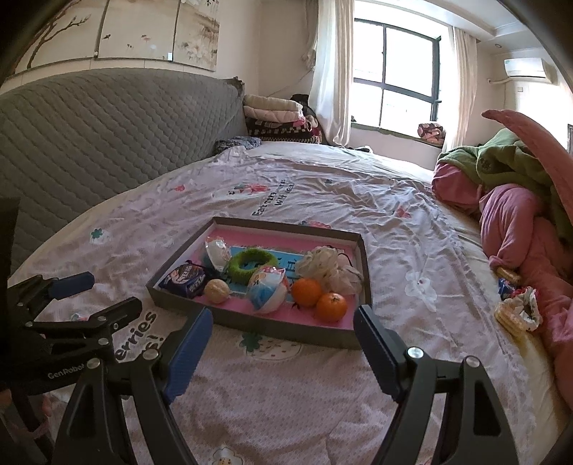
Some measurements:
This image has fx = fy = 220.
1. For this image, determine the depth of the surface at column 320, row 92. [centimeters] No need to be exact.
204 centimeters
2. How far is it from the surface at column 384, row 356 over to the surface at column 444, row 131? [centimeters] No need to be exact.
319 centimeters
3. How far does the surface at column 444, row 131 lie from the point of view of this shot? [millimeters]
1967 millimeters
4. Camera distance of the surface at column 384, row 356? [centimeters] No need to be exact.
7 centimeters
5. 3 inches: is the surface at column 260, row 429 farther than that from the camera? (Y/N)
Y
